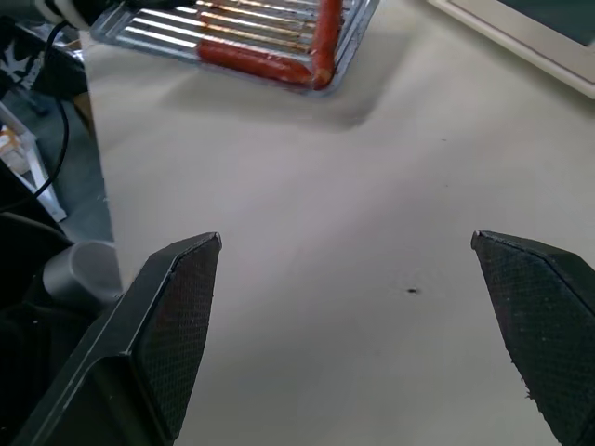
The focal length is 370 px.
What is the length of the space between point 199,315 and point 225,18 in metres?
0.338

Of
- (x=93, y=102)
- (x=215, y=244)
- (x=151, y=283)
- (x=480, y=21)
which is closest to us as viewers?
(x=151, y=283)

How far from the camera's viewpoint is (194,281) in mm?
81

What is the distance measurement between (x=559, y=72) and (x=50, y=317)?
490 mm

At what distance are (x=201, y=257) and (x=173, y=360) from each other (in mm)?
26

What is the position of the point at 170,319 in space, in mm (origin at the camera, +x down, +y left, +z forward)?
(18, 23, 68)

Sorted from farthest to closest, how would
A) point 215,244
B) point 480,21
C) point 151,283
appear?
point 480,21
point 215,244
point 151,283

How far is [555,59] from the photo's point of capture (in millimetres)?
235

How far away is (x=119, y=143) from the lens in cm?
34.7

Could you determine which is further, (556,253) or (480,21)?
(480,21)

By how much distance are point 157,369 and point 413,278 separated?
165mm

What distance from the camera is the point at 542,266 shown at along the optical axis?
0.241 feet

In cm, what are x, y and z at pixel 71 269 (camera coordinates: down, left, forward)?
(5.6, 25.8, 42.0)

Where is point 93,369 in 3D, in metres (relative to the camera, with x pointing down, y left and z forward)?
(0.022, 0.030, 0.055)

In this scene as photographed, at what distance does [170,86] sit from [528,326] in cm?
36.7

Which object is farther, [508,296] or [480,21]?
[480,21]

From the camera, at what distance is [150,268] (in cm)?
7.4

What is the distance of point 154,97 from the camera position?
0.362 metres

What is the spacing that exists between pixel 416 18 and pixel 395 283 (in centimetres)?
27.0

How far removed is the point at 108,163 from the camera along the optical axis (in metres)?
0.338

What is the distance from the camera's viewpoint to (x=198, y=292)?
0.083 m

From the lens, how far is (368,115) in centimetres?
29.5
